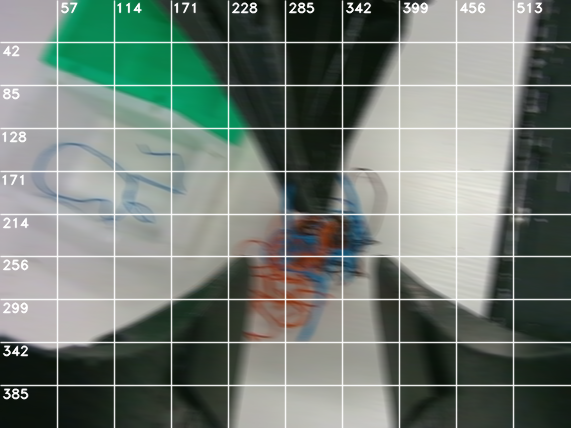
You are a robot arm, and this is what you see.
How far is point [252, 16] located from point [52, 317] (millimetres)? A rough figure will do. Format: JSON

{"value_mm": 406}

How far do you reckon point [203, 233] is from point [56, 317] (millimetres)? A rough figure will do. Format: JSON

{"value_mm": 171}

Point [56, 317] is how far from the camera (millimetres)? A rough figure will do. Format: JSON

{"value_mm": 401}

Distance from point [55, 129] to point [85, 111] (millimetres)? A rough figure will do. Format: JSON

{"value_mm": 36}

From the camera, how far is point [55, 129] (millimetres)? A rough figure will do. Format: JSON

{"value_mm": 387}

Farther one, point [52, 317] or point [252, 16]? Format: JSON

{"value": "point [52, 317]"}

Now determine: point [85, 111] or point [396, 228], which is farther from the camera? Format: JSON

{"value": "point [85, 111]"}

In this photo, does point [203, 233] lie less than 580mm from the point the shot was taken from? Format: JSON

{"value": true}

